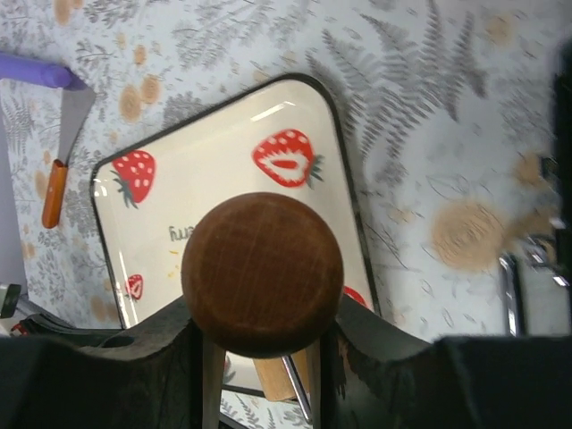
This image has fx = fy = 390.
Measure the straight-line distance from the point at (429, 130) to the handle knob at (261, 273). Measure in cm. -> Approximately 20.9 cm.
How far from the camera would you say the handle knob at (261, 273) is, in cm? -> It's roughly 7.9 cm from the lens.
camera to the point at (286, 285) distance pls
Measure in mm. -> It's roughly 79 mm from the lens.
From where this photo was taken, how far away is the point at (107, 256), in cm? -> Roughly 50.2 cm.
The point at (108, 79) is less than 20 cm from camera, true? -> nope
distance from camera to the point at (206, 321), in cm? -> Roughly 7.9 cm from the viewpoint.
